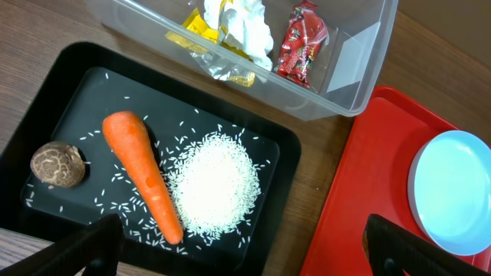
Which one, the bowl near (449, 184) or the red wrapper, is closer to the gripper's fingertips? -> red wrapper
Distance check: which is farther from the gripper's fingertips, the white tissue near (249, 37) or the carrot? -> white tissue
